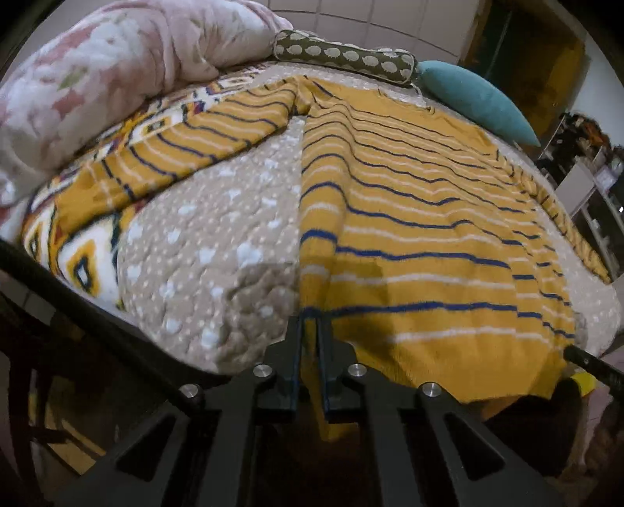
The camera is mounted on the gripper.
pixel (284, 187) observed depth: 7.6 in
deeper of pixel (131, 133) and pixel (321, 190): pixel (131, 133)
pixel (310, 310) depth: 4.8 in
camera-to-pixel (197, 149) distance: 8.2 in
